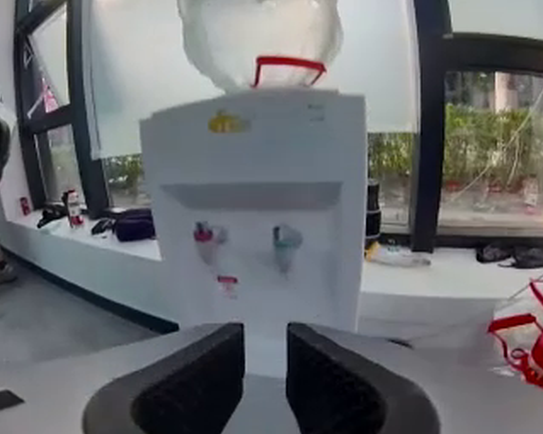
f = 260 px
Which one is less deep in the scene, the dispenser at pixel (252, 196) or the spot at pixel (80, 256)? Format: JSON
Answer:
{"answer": "dispenser at pixel (252, 196)"}
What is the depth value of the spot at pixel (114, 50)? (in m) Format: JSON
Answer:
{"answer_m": 1.089}
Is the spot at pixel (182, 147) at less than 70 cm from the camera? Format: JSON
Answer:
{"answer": true}
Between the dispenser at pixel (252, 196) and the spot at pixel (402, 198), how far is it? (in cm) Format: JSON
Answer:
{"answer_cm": 76.7}
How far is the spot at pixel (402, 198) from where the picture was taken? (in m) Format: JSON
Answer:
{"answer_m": 0.894}
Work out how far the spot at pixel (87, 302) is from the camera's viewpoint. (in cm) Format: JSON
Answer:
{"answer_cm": 119.4}
